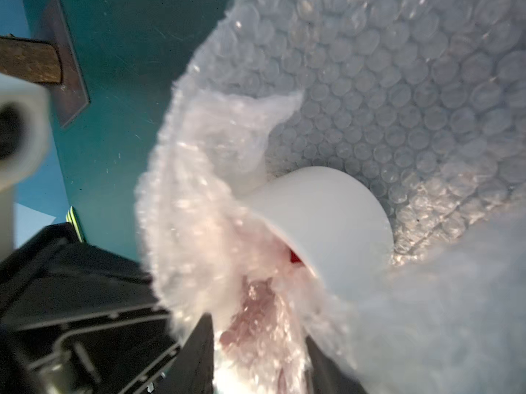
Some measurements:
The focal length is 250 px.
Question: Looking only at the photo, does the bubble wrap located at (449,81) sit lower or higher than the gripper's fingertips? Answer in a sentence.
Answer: In the photo, the bubble wrap located at (449,81) appears higher than the gripper's fingertips.

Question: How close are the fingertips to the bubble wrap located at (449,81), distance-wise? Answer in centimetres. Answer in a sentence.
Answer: The separation between the fingertips and the bubble wrap located at (449,81) measures 12.3 cm.

